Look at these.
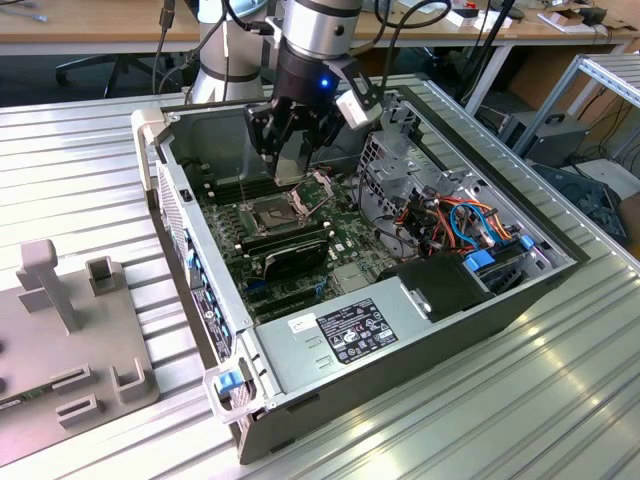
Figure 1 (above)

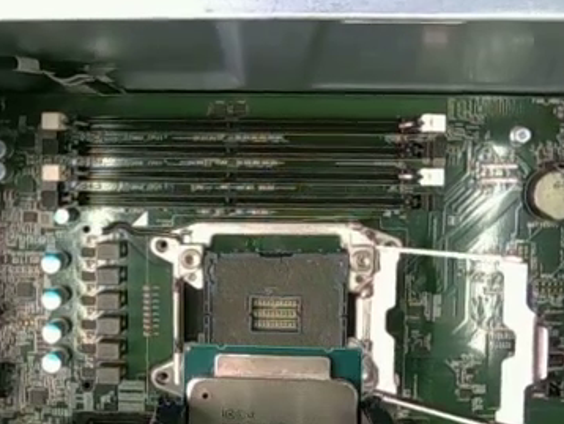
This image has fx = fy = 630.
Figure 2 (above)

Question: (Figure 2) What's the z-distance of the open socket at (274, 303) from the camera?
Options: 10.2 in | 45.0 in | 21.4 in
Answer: 10.2 in

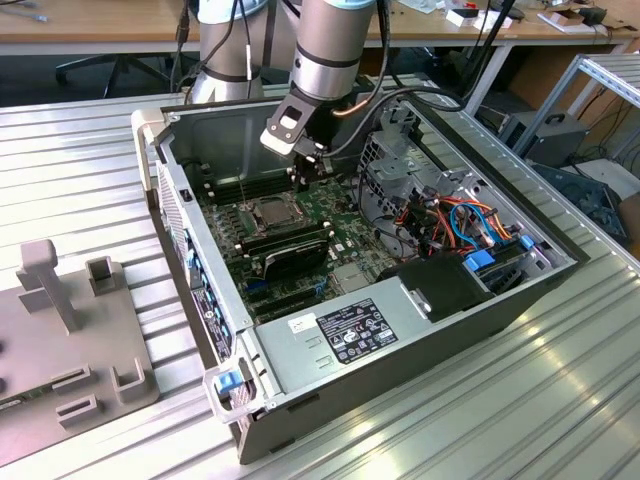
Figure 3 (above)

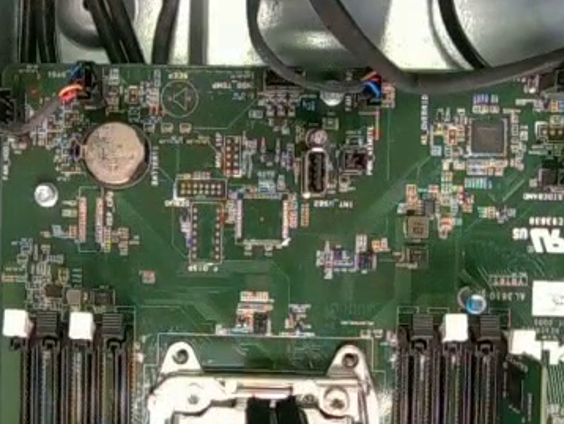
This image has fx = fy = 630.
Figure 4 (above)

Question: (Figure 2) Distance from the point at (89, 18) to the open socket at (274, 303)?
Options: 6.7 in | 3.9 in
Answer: 6.7 in

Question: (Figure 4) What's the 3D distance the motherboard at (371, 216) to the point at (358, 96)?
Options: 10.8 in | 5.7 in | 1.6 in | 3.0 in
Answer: 1.6 in

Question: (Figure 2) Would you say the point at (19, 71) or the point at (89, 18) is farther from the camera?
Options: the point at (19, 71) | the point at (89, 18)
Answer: the point at (19, 71)

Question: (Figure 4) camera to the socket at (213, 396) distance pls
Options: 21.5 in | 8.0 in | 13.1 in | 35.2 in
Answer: 8.0 in

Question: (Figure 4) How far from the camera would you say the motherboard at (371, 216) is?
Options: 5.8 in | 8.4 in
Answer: 8.4 in

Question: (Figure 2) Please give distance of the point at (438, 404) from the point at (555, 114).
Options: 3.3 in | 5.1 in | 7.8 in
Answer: 5.1 in

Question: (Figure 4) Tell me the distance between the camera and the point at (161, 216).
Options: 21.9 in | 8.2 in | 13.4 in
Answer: 8.2 in

